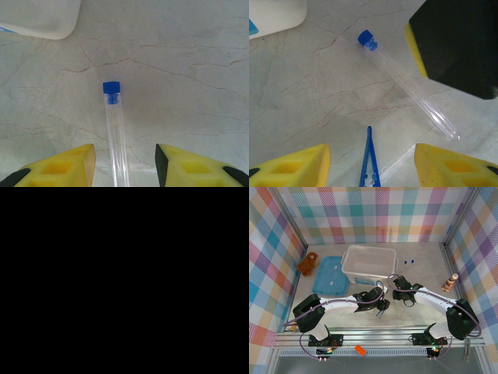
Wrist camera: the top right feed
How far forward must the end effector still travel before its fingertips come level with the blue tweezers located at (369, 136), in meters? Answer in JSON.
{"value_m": 0.052}
